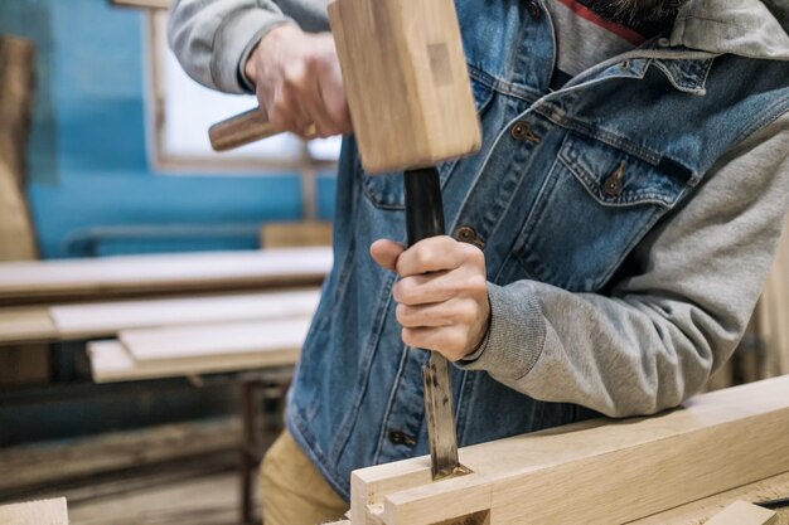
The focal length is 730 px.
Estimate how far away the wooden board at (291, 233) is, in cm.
372.5
